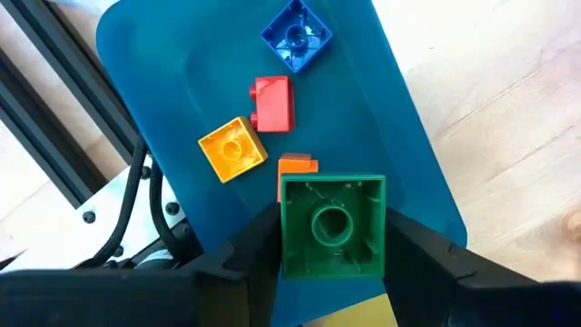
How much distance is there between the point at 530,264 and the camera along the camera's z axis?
0.21m

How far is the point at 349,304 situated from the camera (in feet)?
0.52

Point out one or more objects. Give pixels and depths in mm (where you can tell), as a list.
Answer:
- blue tray (413, 153)
- big green block (331, 228): 96 mm

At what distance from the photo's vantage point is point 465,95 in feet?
0.65

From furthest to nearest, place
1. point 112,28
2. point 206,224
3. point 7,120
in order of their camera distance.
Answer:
point 7,120
point 206,224
point 112,28

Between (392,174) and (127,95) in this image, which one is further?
(392,174)

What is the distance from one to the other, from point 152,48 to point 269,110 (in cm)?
8.1

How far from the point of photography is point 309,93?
0.664 feet

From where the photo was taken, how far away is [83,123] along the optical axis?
0.22 meters

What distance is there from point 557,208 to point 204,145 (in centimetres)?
24.8

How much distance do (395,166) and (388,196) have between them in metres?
0.02

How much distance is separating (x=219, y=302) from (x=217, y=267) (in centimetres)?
1.7

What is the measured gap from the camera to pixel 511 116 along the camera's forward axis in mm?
197

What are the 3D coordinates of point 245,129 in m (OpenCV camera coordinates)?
(-0.029, -0.023, 0.182)

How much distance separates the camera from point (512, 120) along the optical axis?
198 millimetres

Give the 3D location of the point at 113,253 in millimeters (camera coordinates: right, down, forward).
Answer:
(-118, 57, 192)

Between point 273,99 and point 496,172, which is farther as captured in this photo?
point 496,172

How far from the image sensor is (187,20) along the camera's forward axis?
0.18m
